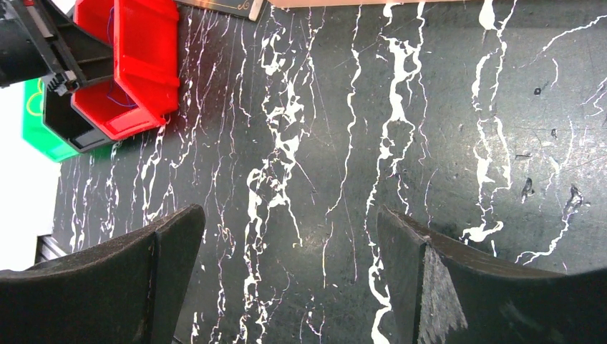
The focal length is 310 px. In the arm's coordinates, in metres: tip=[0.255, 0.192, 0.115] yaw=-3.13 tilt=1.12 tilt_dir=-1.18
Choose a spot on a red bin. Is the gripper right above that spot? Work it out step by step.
Red bin: pixel (142, 50)
Going straight down, the gripper lands at: (376, 211)
Offset right in the picture ≈ -0.248 m
Offset up in the picture ≈ 0.184 m
Picture right, in the arm's axes = (cos(yaw), sin(yaw)) = (cos(-3.13), sin(-3.13)) = (-1.000, -0.012)
Picture up, in the arm's axes = (-sin(yaw), cos(yaw)) = (0.012, -1.000)
Move = offset right · picture right + offset up · picture up = -0.248 · (-1.000, -0.012) + 0.184 · (0.012, -1.000) = (0.250, -0.181) m
New position = tip + move = (0.255, 0.192) + (0.250, -0.181) = (0.505, 0.011) m
Length of the move = √(0.250² + (-0.181)²) = 0.309 m
Lined up (within 0.02 m)? 0.309 ≥ 0.02, so no
